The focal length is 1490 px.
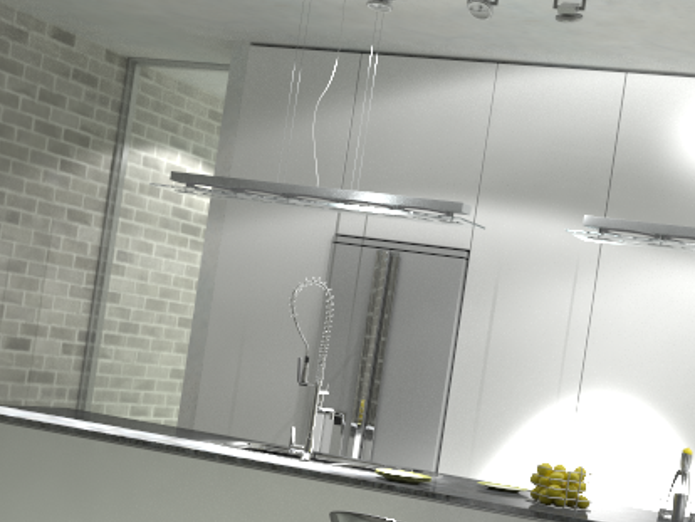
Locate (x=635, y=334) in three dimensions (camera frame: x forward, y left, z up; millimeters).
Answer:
(7068, -1383, -352)

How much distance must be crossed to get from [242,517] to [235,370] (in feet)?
7.55

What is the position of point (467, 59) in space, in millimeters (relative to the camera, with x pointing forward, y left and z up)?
(7669, -617, 1025)

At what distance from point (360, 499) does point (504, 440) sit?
6.28ft

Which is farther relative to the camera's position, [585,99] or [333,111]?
[333,111]

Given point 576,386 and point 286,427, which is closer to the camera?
point 576,386

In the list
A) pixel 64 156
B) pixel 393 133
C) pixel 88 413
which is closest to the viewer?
pixel 88 413

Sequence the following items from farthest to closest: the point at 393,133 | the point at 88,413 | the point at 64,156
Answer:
the point at 64,156
the point at 393,133
the point at 88,413

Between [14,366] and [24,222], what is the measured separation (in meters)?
0.81

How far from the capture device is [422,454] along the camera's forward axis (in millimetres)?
7420

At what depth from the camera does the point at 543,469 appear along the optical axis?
5518 millimetres

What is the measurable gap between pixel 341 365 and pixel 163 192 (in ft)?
6.51

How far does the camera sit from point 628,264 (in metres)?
7.12

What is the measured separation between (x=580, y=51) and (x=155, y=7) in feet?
7.11

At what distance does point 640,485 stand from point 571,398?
0.54 m

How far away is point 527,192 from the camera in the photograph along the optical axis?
7.39 meters

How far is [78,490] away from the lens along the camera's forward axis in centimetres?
604

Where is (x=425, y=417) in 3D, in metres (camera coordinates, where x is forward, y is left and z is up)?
(7.44, -0.39, -0.78)

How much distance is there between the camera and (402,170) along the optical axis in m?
7.69

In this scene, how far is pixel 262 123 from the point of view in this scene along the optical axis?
318 inches

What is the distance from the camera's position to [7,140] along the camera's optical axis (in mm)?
8348

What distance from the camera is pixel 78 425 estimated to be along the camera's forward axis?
618 centimetres

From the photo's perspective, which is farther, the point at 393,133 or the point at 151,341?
the point at 151,341
